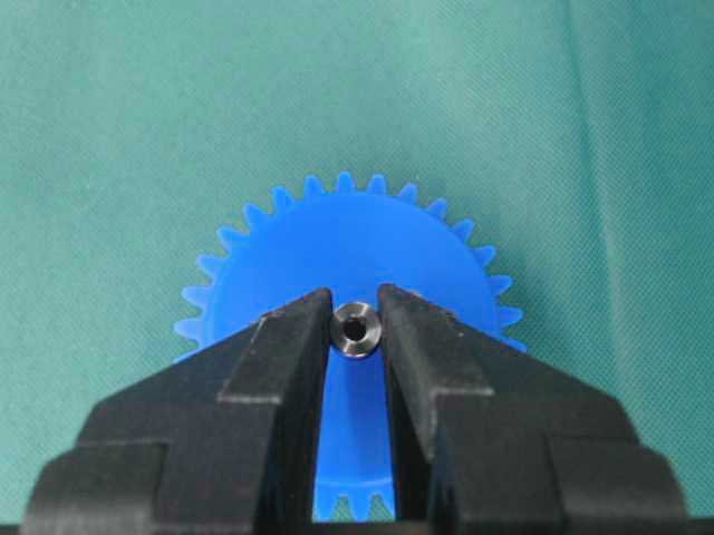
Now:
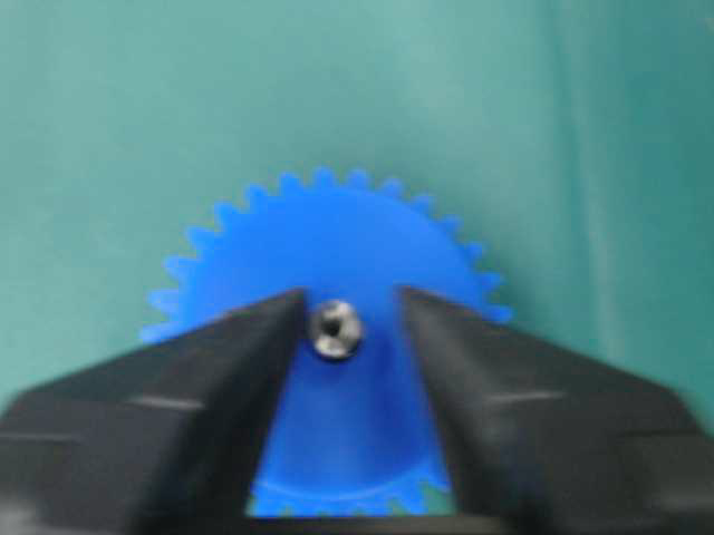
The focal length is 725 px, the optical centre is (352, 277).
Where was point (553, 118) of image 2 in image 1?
[568, 126]
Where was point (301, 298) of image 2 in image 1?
[330, 298]
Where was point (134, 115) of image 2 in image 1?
[165, 121]
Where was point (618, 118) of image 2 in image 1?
[631, 126]
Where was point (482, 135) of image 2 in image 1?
[499, 142]
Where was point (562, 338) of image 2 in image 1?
[575, 338]
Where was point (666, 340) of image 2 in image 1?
[676, 341]
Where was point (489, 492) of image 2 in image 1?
on the gripper
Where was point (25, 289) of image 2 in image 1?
[61, 286]
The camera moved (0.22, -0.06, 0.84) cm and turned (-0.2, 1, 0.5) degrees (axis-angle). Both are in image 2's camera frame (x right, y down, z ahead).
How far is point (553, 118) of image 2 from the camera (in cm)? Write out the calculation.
In image 1: (568, 126)
Lens distortion: small
Corrected for the turn = (568, 126) rotated by (0.2, -1, -0.5) degrees = (553, 122)
Shift in y = 122 - 118 = 4 px, too small to triangulate
Depth: about 21.9 cm
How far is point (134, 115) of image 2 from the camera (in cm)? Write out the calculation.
In image 1: (165, 121)
Lens distortion: small
Corrected for the turn = (165, 121) rotated by (0.2, -1, -0.5) degrees = (150, 119)
Shift in x = 150 - 134 = 16 px
Pixels from centre = 150 - 352 = -202 px
Depth = (focal length * move right - pixels from centre * move ahead) / shift = (725 * 0.22 - (-202) * 0.84) / 16 = (159.5 - (-169.68)) / 16 = 329.18 / 16 = 20.6 cm
